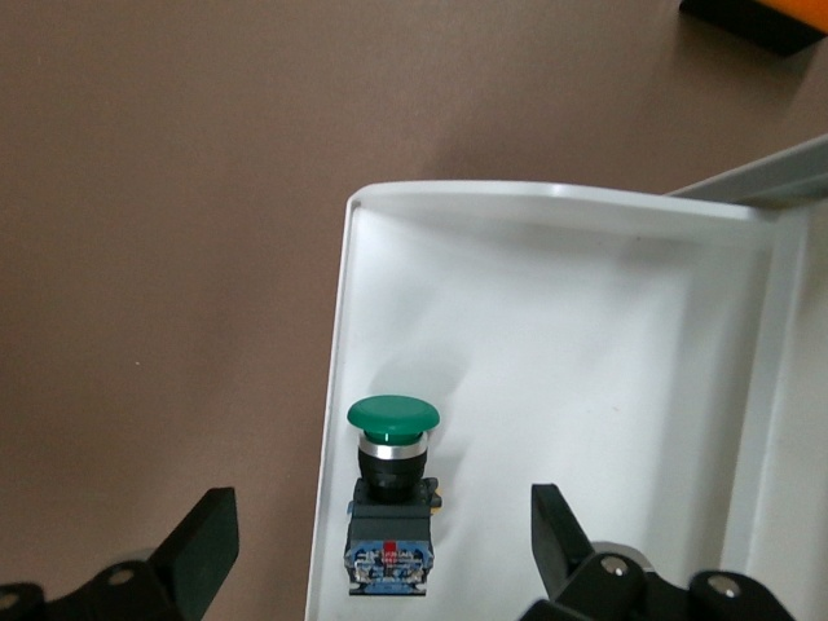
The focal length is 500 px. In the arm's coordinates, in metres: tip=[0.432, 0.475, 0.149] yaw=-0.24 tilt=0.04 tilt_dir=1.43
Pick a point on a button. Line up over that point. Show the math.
Button: at (390, 498)
Spot straight below the gripper: (389, 457)
Gap right in the picture ≈ 0.001 m
Gap up in the picture ≈ -0.019 m
Picture right, in the arm's axes = (cos(yaw), sin(yaw)) = (cos(-0.24), sin(-0.24)) = (0.971, -0.238)
Picture up, in the arm's axes = (-sin(yaw), cos(yaw)) = (0.238, 0.971)
Move = gap right × picture right + gap up × picture up = 0.001 × (0.971, -0.238) + (-0.019) × (0.238, 0.971) = (-0.004, -0.019) m
Goal = tip + move = (0.432, 0.475) + (-0.004, -0.019) = (0.428, 0.456) m
Length of the move = √((-0.004)² + (-0.019)²) = 0.019 m
Lined up already (within 0.02 m)? 0.019 < 0.02, so yes
